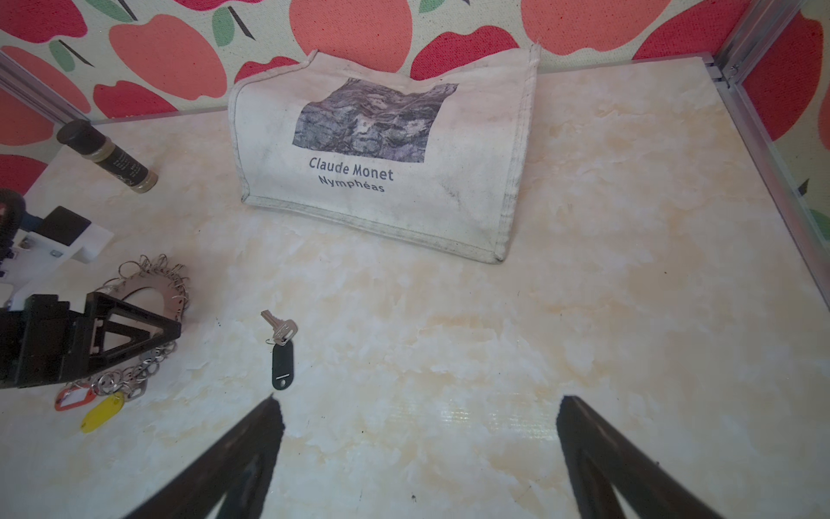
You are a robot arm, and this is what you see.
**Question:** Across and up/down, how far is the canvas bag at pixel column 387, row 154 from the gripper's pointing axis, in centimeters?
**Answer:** 3.0 to the left, then 3.3 up

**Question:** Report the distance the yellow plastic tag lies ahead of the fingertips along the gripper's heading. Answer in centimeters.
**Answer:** 15.5

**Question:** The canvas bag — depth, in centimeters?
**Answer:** 30.2

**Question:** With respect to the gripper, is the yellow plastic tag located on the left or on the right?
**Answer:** left

